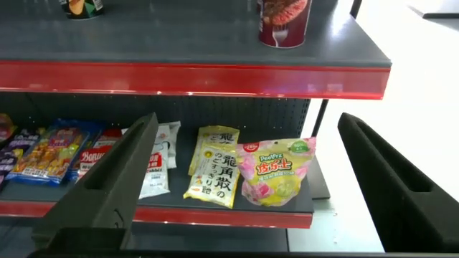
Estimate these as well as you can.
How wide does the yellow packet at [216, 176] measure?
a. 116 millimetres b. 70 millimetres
a
